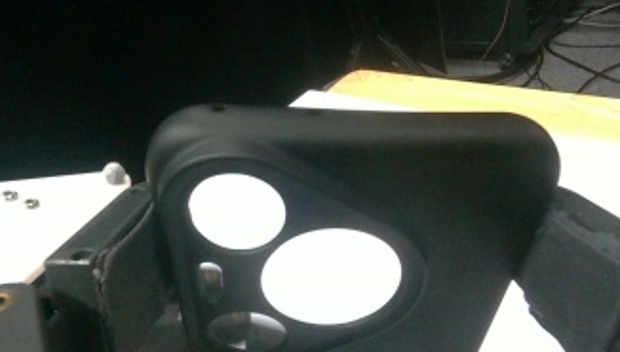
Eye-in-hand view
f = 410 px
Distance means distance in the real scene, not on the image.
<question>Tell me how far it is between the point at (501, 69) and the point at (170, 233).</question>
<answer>175 cm.</answer>
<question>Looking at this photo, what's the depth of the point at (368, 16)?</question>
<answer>146 cm.</answer>
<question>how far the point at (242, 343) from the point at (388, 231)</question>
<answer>4 cm.</answer>
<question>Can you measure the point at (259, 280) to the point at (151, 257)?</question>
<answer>2 cm.</answer>
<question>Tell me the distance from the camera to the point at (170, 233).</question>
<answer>8 cm.</answer>
